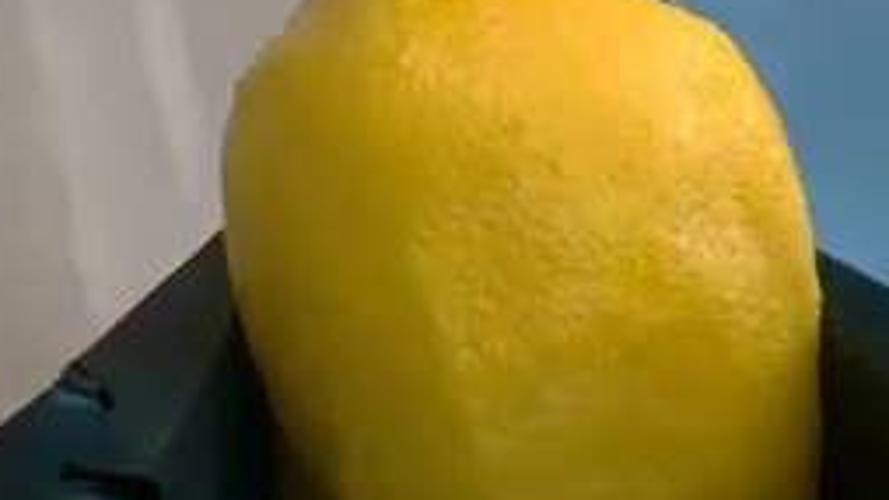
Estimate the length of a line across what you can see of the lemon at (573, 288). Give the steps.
Real size ≈ 4.4 cm
Edges: (232, 288), (817, 288)
Apparent size = 817 − 232 = 585 px
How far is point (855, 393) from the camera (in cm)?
7.9
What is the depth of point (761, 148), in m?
0.085
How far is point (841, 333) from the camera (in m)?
0.082
